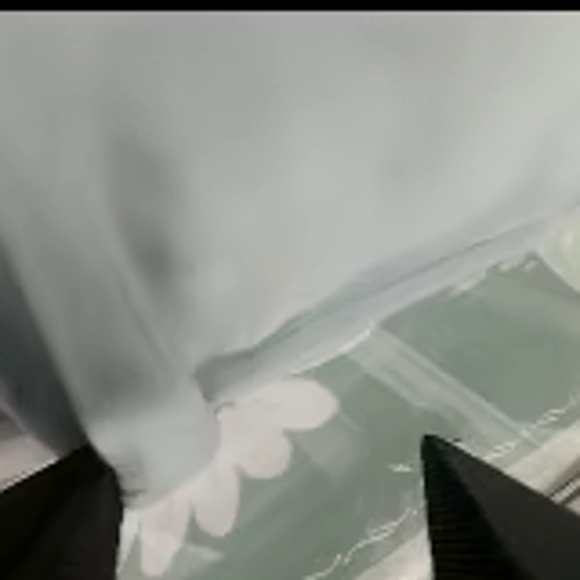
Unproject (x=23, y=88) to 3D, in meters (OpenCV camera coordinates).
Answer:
(-0.039, -0.029, 0.129)

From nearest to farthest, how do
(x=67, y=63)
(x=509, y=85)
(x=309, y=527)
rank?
1. (x=67, y=63)
2. (x=509, y=85)
3. (x=309, y=527)

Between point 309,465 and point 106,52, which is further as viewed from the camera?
point 309,465

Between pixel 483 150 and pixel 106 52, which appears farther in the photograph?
pixel 483 150

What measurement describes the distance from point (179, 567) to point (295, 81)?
0.421ft

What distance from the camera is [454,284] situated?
0.238 meters

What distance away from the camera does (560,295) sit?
289mm

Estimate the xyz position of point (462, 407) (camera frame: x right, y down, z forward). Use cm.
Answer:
(5.6, 3.8, 28.3)

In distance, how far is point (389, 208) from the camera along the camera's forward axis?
0.660 feet

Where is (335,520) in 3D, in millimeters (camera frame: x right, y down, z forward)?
(14, 71, 265)

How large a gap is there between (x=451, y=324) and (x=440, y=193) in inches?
1.99

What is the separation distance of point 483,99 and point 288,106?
61 mm

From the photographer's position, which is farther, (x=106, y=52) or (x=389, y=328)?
(x=389, y=328)

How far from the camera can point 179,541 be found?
8.40 inches

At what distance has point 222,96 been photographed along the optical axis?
15.3 cm

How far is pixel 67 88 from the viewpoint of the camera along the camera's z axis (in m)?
0.133

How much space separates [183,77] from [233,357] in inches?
2.67

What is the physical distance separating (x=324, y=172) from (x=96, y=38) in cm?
6.2

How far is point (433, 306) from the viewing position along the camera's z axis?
0.778ft

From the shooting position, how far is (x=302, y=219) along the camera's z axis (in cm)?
18.3

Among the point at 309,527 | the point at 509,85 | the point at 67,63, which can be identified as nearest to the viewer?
the point at 67,63

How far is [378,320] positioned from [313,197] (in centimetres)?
5.2

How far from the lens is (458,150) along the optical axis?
20.8 cm
